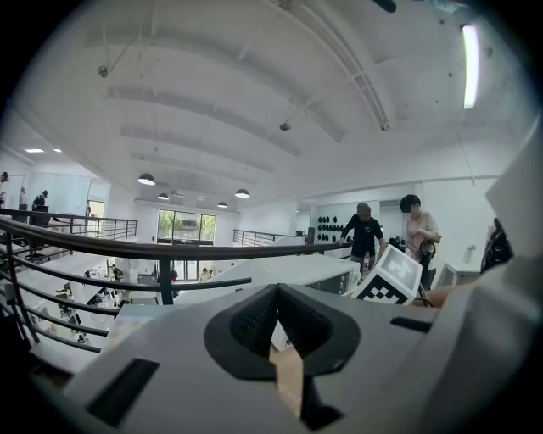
Is distance camera to pixel (x=381, y=184) smaller than 20 feet? Reply YES or NO.
=> YES
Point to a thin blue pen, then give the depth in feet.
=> Not visible
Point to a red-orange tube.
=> Not found
Can you tell if the railing at pixel (x=170, y=250) is more than 1.2 feet away from the camera? Reply YES or NO.
=> YES
what depth is pixel (x=253, y=238) at
=> Around 17.9 feet
